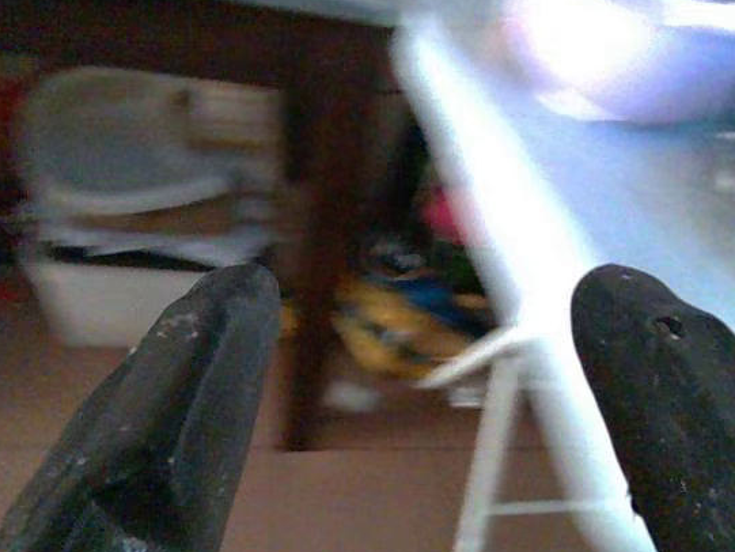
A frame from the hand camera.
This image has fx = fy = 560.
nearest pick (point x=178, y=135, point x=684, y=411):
point x=684, y=411
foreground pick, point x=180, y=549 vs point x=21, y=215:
point x=180, y=549
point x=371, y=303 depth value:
0.925 m
